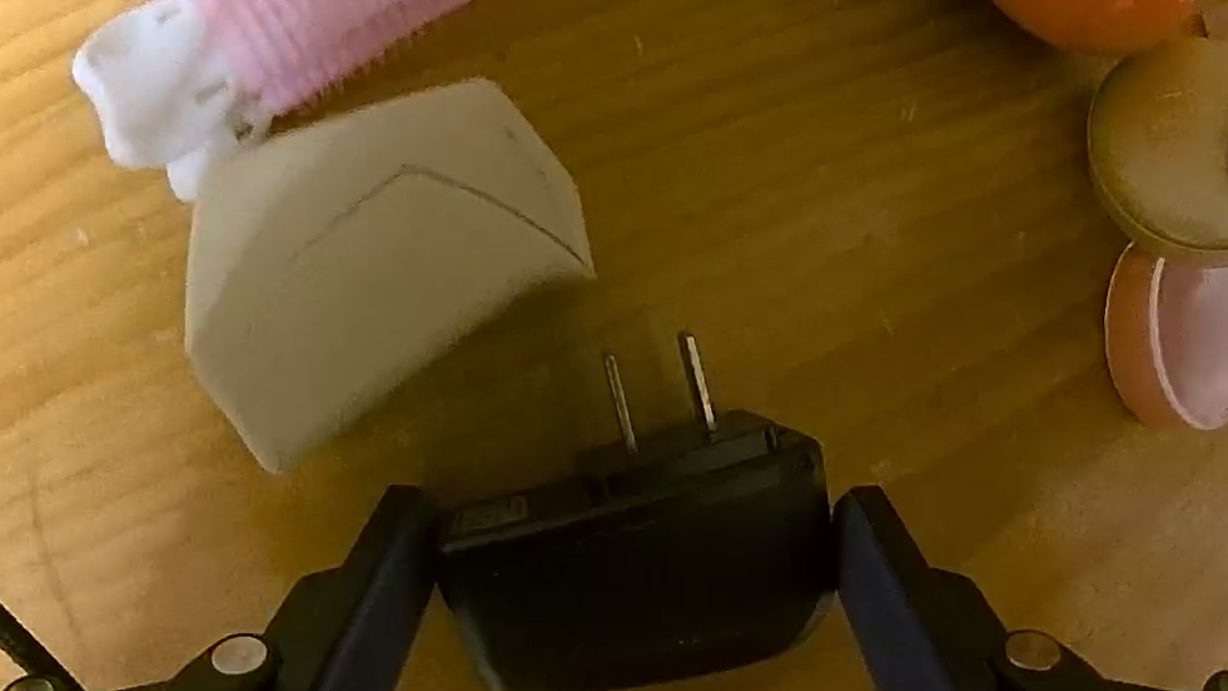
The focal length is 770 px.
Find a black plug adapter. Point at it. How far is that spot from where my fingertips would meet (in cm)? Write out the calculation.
Where the fingertips would meet: at (627, 504), depth: about 13.1 cm
Black plug adapter: at (685, 553), depth: about 10.1 cm
Forward = object depth - fingertip depth = 10.1 - 13.1 = -3.0 cm
Right of the fingertips: about 0.8 cm
Down from the fingertips: about -0.1 cm
Distance = sqrt(forward^2 + right^2 + down^2) = sqrt((-3.0)^2 + 0.8^2 + (-0.1)^2) = 3.1 cm
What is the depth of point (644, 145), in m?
0.129
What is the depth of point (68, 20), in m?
0.113
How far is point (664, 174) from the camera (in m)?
0.130
